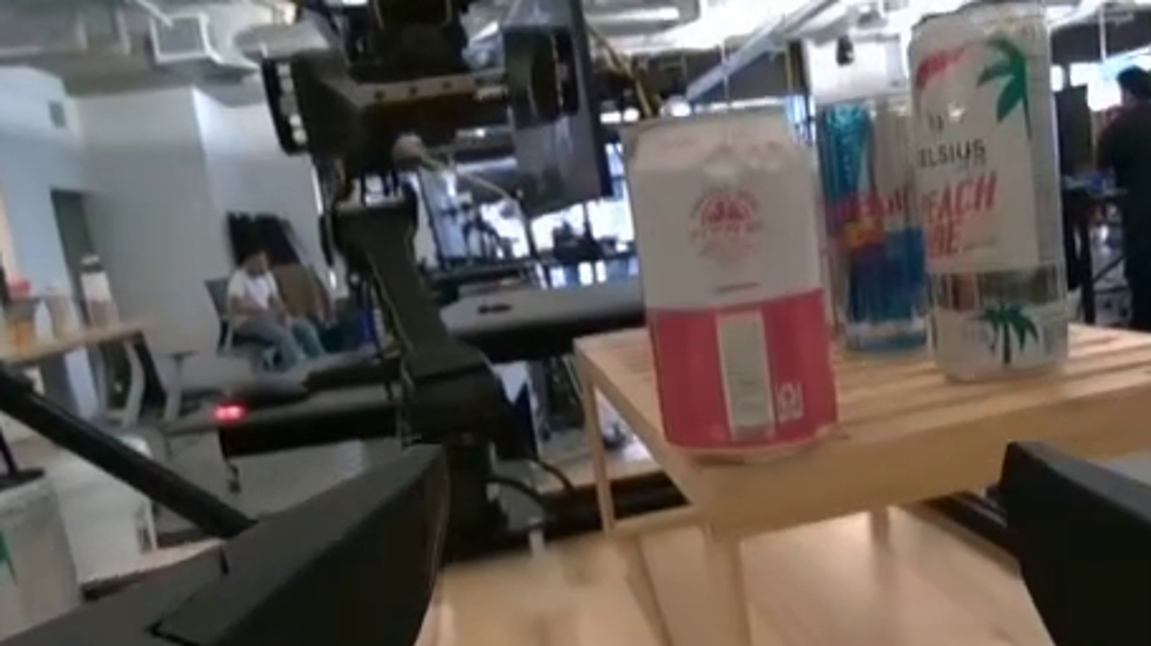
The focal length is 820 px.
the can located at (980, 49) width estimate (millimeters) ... 55
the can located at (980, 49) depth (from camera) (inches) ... 12.8
